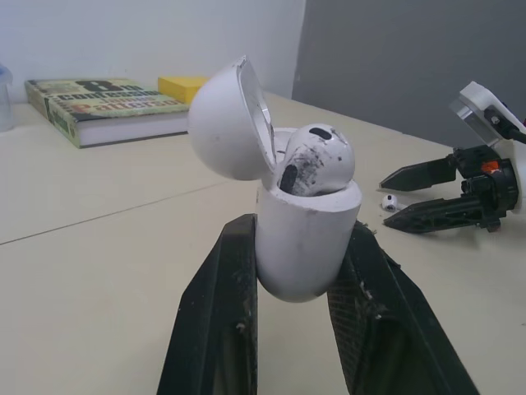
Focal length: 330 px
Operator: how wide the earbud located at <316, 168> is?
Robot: 1.4cm
